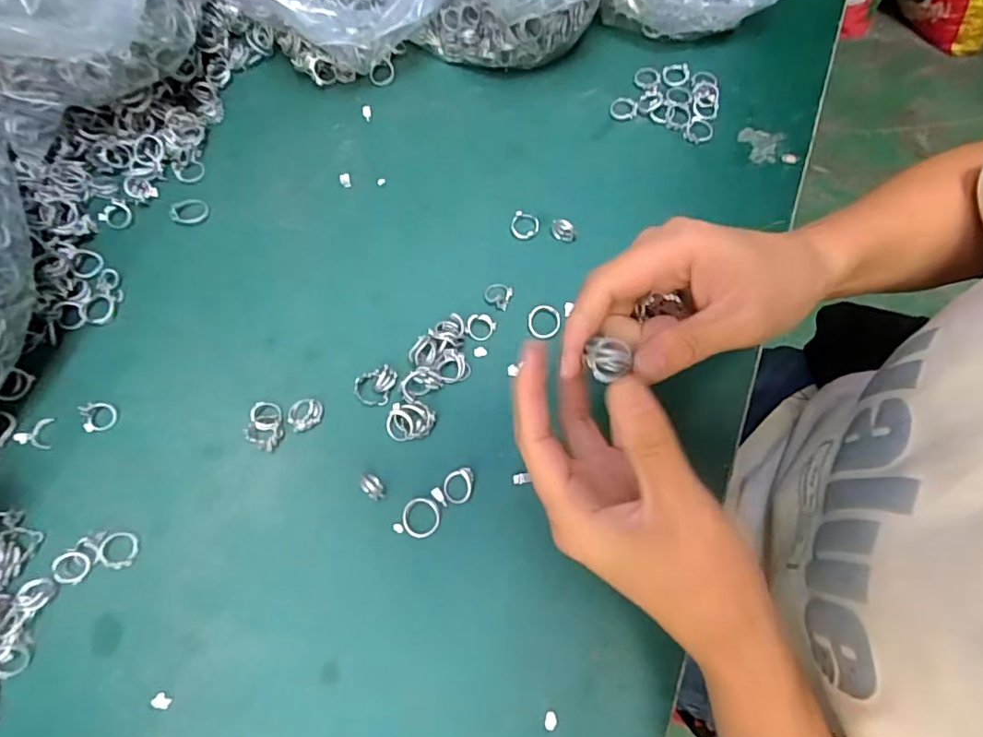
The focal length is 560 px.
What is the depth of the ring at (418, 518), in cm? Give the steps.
Endpoints: (420, 496), (420, 539)
Real size ≈ 2.6 cm
Apparent size = 539 - 496 = 43 px
Depth = focal length * real size / apparent size = 560 * 2.6 / 43 = 33.9 cm
